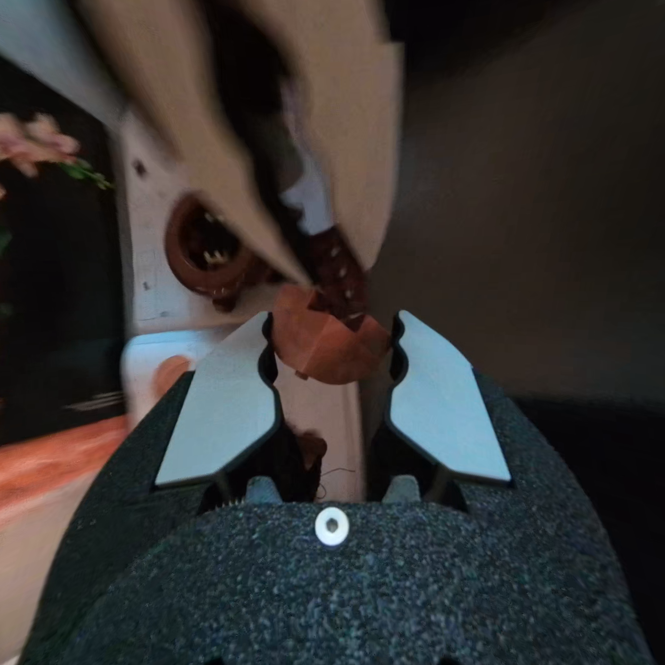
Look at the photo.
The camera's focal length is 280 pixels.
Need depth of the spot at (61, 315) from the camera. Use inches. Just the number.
7.3
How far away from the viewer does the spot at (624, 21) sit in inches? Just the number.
5.9
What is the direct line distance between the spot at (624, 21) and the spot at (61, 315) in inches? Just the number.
14.7
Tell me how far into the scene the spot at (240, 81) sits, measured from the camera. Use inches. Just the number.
3.2
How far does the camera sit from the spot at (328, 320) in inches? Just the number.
3.9
